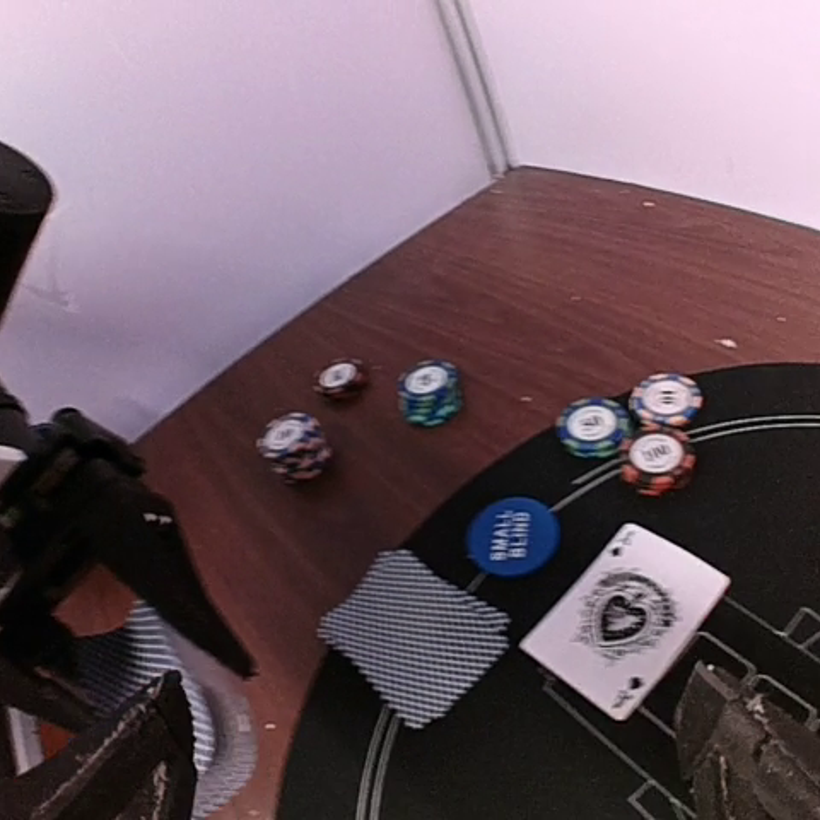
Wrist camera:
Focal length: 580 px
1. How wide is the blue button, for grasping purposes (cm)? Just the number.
4.8
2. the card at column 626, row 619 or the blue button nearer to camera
card
